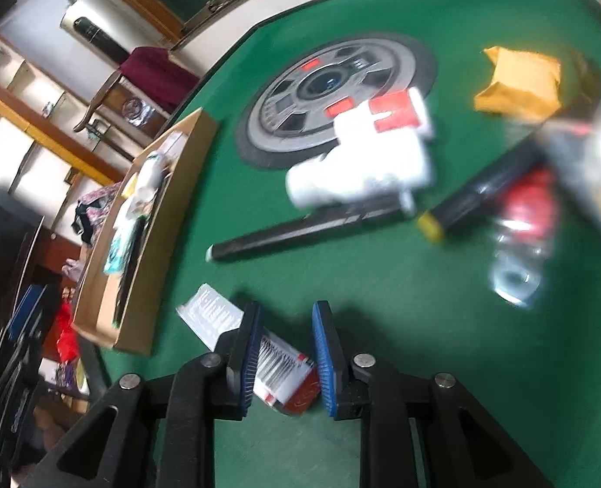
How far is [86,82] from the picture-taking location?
3.788 ft

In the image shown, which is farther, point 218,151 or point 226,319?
point 218,151

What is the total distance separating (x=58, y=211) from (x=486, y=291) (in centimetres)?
218.3

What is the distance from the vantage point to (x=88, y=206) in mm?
1198

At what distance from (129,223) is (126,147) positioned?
1.783m

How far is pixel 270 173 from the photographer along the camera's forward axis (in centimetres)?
20.8

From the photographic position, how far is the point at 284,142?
0.217 metres

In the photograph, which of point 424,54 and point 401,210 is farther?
point 424,54

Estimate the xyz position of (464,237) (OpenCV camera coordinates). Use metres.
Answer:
(0.079, -0.003, 0.111)

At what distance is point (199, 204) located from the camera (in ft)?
0.815

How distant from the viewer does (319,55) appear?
10.62 inches

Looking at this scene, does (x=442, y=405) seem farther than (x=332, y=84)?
No

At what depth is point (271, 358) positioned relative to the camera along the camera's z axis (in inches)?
4.10

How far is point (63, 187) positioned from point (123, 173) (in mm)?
494

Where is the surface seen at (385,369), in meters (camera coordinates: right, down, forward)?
(0.027, 0.039, 0.074)

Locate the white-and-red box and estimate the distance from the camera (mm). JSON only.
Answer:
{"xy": [282, 366], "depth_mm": 102}

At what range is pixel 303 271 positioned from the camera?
15.2 centimetres

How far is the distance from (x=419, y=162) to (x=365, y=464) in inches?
4.51
